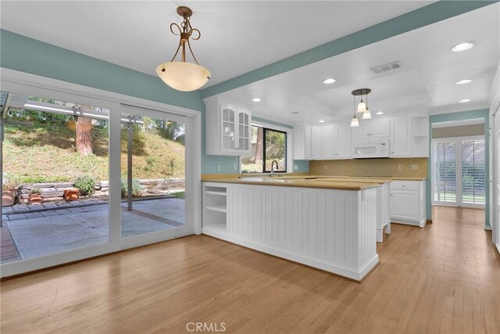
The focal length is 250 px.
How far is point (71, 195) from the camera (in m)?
2.957
